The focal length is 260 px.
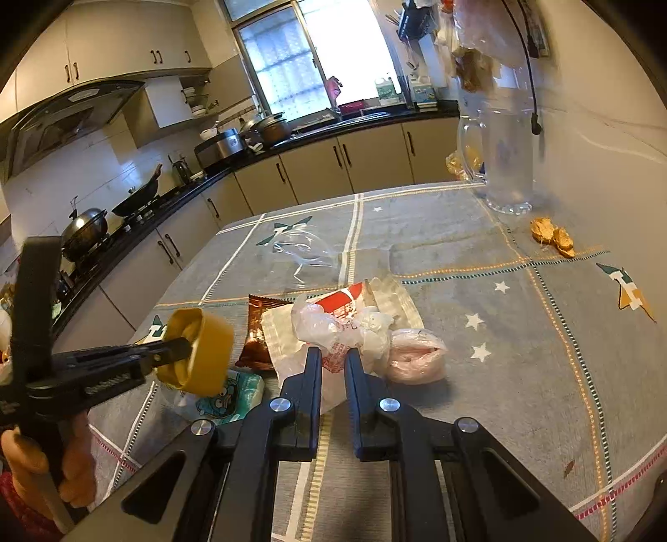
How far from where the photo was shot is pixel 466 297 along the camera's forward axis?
21.0 centimetres

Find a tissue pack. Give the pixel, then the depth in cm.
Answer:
(234, 394), 18.2 cm

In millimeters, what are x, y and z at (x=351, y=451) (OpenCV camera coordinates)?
(15, 107, 143)

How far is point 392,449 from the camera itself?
62 mm

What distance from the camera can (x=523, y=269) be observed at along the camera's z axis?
0.686 feet

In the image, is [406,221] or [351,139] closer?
[406,221]

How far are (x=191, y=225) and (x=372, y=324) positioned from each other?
4.273 ft

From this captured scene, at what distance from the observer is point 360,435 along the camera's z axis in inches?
2.65

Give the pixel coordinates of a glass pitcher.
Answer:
(506,162)

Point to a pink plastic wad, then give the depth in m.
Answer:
(417, 350), 0.137 m

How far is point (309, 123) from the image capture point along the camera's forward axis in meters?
1.702

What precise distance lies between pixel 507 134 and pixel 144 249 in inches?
48.10

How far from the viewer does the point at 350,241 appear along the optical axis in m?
0.346

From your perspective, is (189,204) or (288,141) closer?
(189,204)

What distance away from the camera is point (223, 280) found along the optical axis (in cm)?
36.9

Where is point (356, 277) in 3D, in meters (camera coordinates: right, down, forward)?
(0.031, -0.011, 0.281)

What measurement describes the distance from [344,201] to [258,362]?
35.5 cm

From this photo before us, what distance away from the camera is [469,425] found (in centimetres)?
6.2

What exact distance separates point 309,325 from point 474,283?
17.7 centimetres

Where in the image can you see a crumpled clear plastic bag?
(333, 329)
